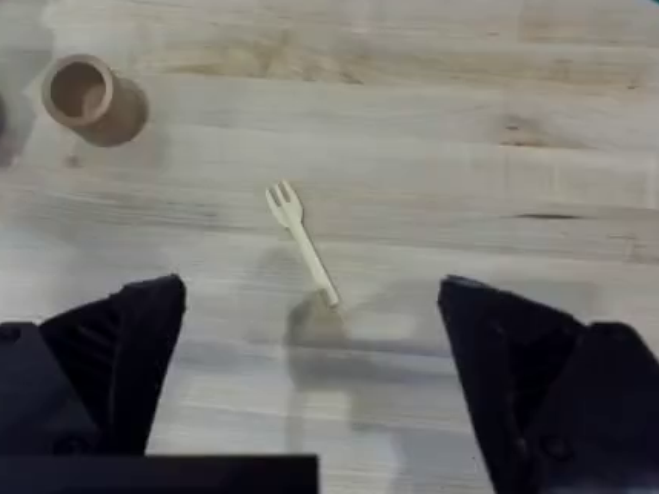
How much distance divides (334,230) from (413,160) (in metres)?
0.090

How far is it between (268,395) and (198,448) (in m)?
0.071

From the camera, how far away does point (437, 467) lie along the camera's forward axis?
0.450 m

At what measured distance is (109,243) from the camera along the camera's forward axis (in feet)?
1.549

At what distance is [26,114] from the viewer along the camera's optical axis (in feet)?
1.591

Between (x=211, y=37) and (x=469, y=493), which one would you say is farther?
(x=211, y=37)

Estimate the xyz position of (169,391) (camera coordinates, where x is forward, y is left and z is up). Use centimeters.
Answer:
(45.9, 13.2, -12.0)

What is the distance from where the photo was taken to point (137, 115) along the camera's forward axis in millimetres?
468

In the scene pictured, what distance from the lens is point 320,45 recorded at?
1.595 feet

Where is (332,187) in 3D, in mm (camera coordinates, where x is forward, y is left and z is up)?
(473, -2, 50)

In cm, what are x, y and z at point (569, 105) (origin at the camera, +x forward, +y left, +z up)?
(47.7, -20.0, 11.9)

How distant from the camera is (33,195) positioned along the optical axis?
0.477 m

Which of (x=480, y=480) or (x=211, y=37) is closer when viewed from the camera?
(x=480, y=480)

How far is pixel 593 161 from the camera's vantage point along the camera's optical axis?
472 mm

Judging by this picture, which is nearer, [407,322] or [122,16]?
[407,322]

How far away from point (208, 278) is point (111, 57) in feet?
0.705

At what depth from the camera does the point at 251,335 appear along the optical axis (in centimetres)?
46.2

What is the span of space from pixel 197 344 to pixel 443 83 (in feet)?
0.990

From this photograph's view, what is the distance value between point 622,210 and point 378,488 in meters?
0.300

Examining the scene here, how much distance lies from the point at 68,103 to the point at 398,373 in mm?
345

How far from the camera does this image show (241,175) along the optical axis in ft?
1.560
